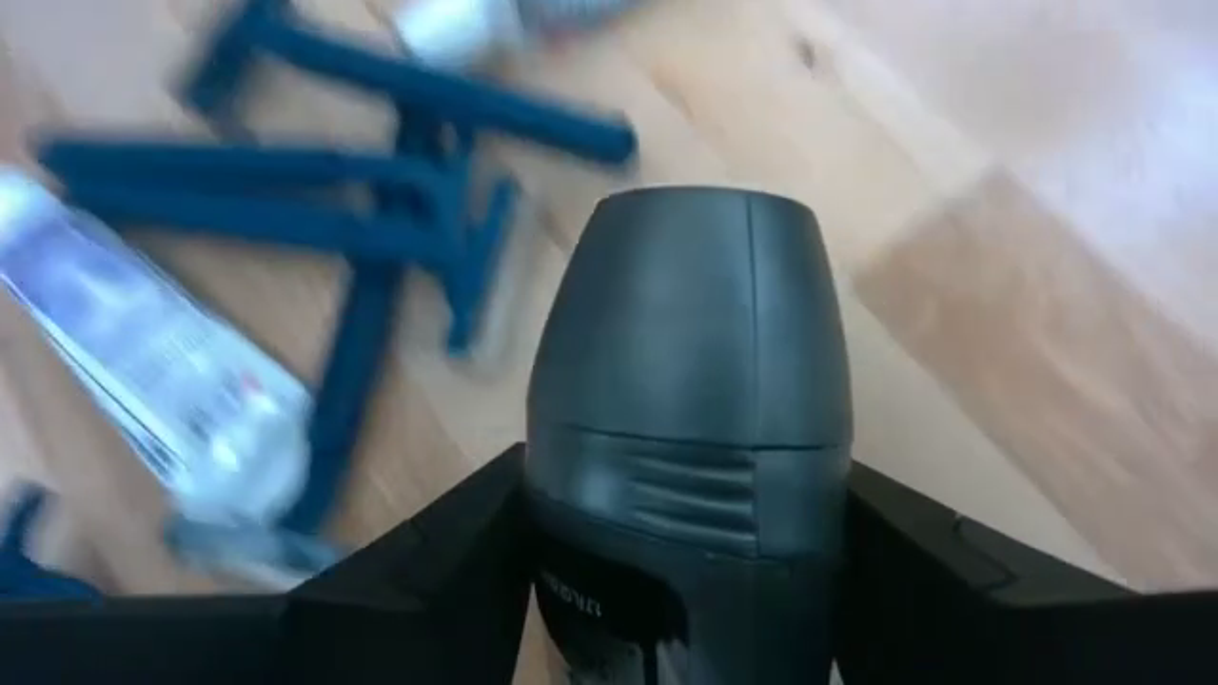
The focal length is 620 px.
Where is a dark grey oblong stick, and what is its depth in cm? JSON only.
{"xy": [687, 398], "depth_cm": 7.2}
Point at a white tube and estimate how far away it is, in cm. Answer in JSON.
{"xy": [155, 362], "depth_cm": 13.0}
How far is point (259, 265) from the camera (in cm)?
14.6
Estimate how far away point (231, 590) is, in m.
0.128
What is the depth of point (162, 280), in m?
0.137
